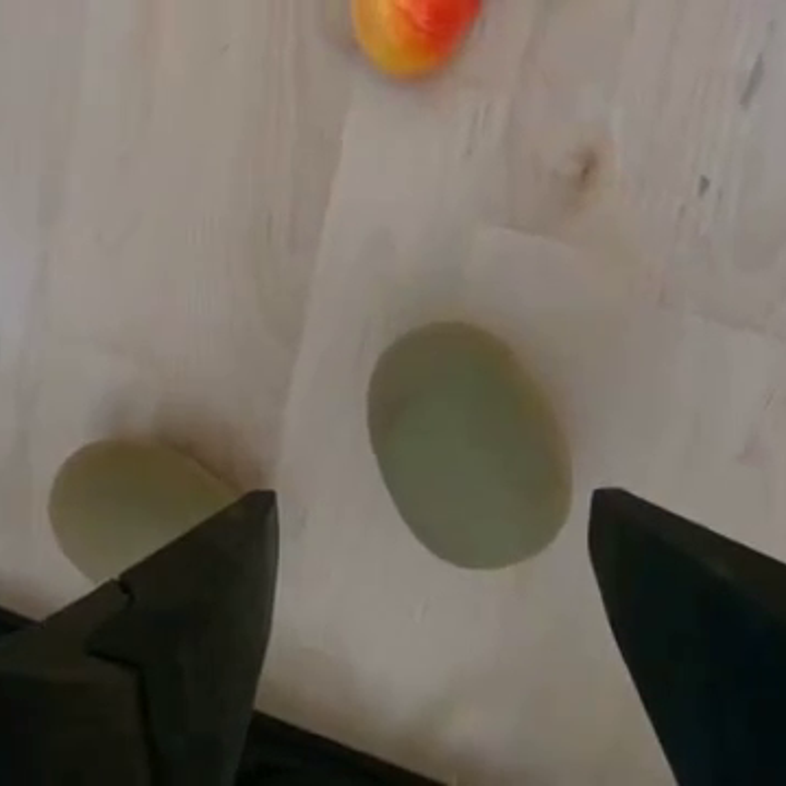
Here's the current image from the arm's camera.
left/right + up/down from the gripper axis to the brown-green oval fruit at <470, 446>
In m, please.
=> Right: 0.019 m; down: 0.025 m
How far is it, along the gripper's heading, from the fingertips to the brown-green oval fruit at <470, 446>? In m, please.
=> 0.083 m
